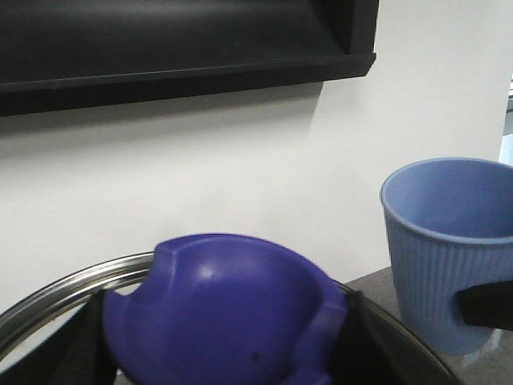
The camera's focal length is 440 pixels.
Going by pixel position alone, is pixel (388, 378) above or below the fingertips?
below
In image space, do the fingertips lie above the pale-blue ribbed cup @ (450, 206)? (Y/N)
N
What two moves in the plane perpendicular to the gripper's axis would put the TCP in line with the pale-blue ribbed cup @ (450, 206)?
145 millimetres to the right, 33 millimetres down
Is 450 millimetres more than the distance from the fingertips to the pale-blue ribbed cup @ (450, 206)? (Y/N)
Y
